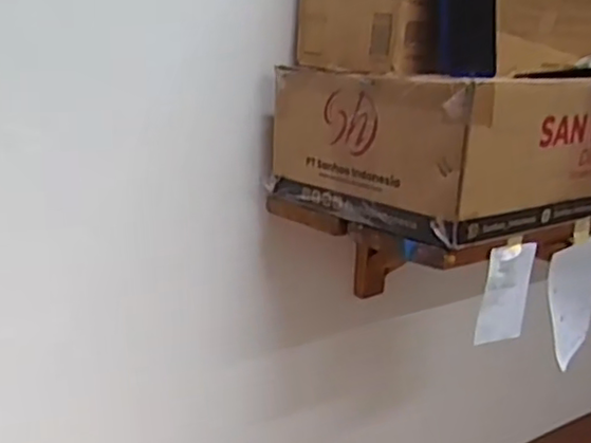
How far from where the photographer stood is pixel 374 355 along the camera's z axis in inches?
47.72

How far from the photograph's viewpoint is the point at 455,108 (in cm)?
64.2

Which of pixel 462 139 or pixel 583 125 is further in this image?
pixel 583 125

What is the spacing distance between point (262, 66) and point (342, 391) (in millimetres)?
592

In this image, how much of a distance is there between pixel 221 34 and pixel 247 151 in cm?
14.7

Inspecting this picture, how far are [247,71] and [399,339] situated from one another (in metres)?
0.592

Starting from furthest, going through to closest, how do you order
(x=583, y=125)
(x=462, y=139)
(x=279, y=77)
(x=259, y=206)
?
(x=259, y=206) > (x=279, y=77) > (x=583, y=125) > (x=462, y=139)

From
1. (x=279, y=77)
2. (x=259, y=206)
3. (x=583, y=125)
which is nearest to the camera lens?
(x=583, y=125)

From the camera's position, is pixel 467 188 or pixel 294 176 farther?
pixel 294 176

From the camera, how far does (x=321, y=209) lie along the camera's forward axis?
802 millimetres

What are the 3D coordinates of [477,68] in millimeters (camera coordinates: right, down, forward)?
(181, -153, 728)

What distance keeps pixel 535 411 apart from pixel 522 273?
920mm

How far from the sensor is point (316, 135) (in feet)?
2.598

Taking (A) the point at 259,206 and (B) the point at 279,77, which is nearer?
(B) the point at 279,77

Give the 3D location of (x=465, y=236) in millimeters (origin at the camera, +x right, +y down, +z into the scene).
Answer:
(160, 16, 669)

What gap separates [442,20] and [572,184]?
0.745 ft

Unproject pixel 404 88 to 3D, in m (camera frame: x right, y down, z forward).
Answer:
(0.102, -0.125, 0.681)

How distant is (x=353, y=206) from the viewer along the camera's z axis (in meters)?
0.759

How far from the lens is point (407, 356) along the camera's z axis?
4.095 ft

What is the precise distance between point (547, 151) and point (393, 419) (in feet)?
2.314

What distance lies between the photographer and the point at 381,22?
73.7cm

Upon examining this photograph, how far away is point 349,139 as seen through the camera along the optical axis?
75.0cm

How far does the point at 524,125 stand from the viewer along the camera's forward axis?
0.688 m
